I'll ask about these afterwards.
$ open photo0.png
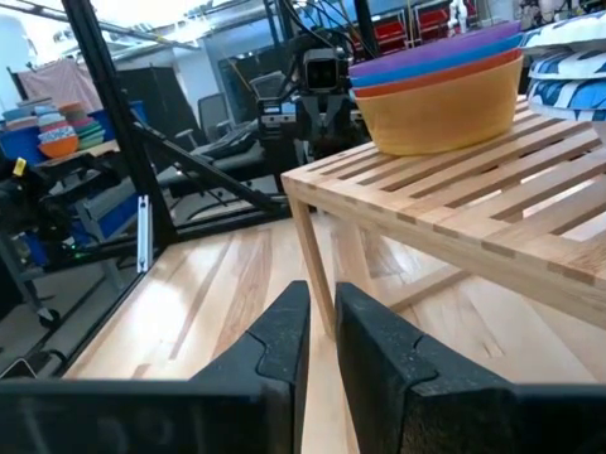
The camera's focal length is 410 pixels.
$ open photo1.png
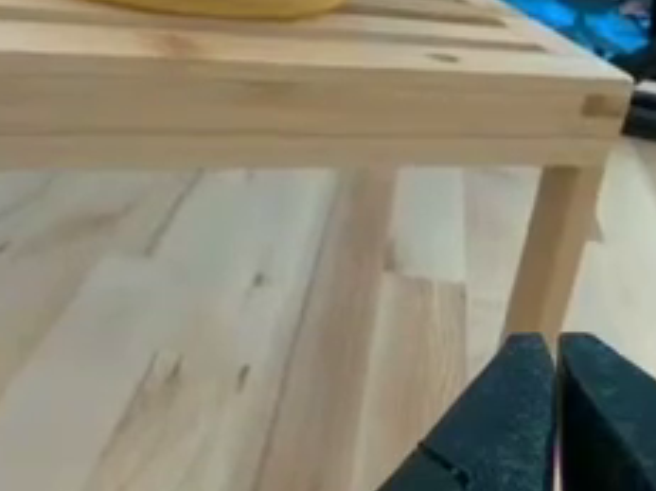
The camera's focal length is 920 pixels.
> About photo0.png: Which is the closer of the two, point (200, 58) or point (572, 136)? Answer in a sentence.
Point (572, 136) is closer.
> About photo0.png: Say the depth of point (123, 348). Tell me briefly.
Approximately 18.9 inches.
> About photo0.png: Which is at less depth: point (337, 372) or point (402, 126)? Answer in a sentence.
Point (402, 126) is nearer.
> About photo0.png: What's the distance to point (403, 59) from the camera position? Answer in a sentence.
I'd estimate 10.5 inches.
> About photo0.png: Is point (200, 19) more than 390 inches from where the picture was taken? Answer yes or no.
no
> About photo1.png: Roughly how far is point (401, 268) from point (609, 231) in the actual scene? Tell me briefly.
approx 6.5 inches
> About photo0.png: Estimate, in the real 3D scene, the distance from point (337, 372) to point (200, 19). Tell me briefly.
~206.6 inches
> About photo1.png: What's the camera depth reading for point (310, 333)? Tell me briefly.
Somewhere near 16.4 inches.
